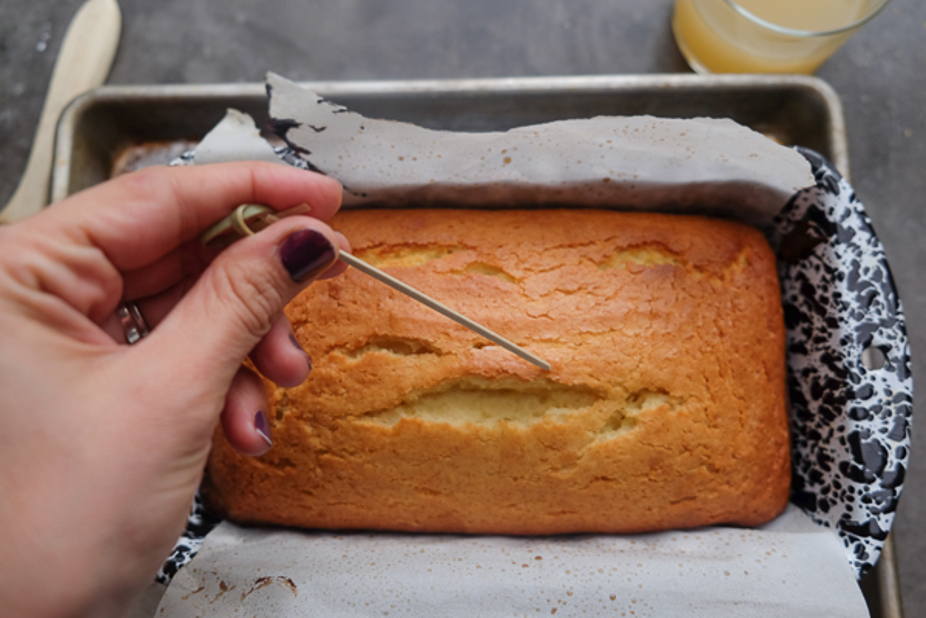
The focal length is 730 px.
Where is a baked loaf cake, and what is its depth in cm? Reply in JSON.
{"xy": [510, 419], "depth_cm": 26.8}
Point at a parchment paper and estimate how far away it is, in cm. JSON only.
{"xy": [545, 162], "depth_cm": 28.0}
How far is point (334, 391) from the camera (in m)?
0.27
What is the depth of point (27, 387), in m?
0.19
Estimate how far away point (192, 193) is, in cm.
23.0
